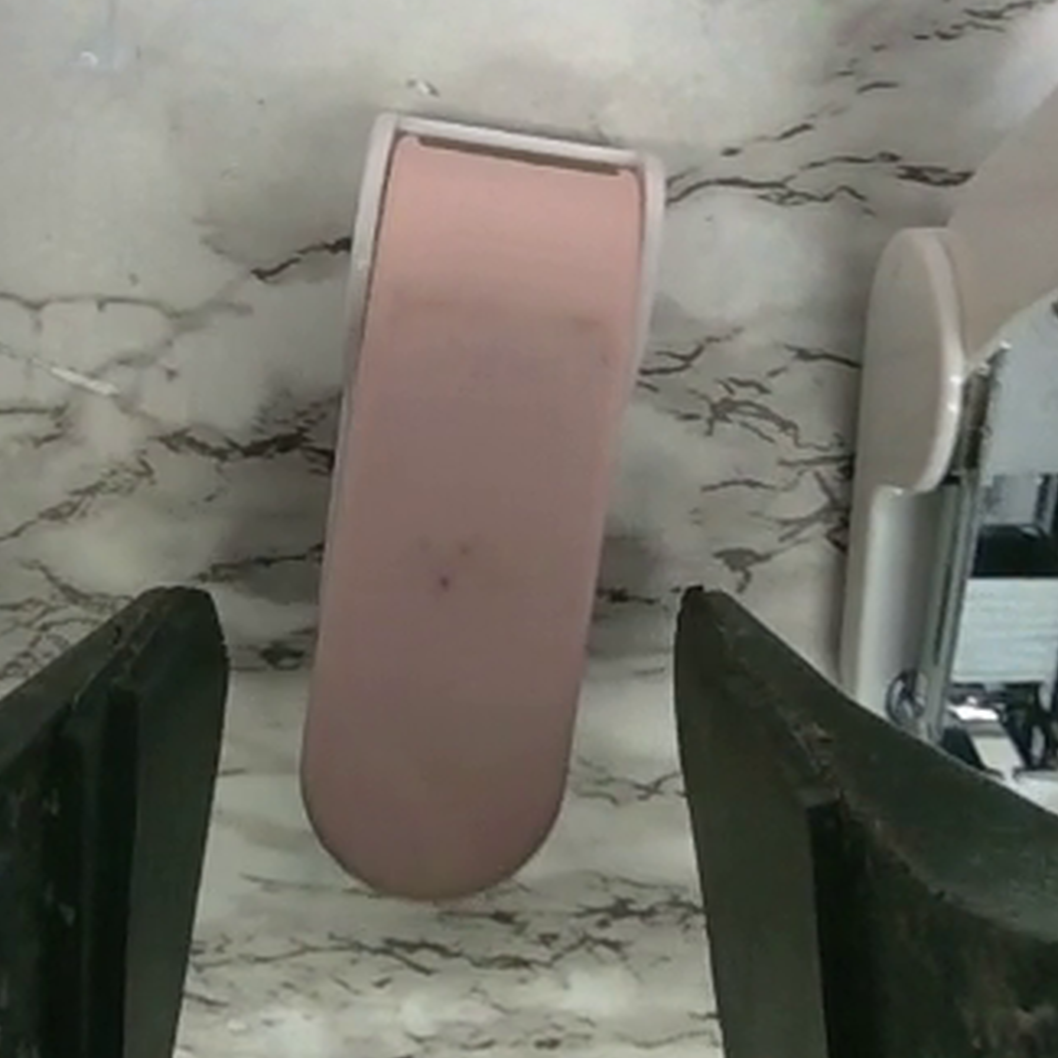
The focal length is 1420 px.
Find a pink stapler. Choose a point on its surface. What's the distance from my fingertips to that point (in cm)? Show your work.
Where the fingertips would meet: pixel (443, 623), depth: about 14.9 cm
Pink stapler: pixel (509, 222), depth: about 11.5 cm
Ahead = object depth - fingertip depth = 11.5 - 14.9 = -3.4 cm
Right of the fingertips: about 0.7 cm
Down from the fingertips: about -3.7 cm
Total distance = sqrt(ahead^2 + right^2 + down^2) = sqrt((-3.4)^2 + 0.7^2 + (-3.7)^2) = 5.1 cm
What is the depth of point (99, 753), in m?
0.104
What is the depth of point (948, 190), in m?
0.147
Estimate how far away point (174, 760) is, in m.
0.125
